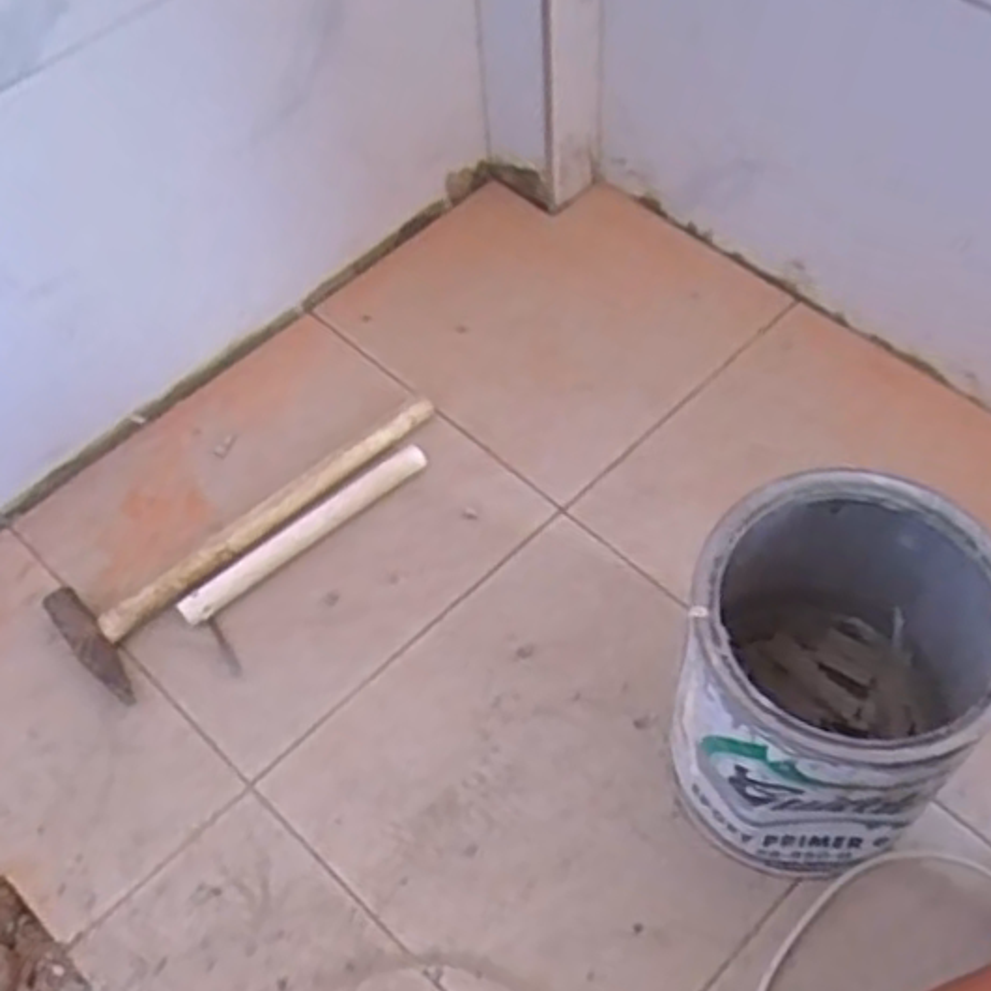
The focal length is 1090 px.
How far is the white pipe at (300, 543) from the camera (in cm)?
80.0
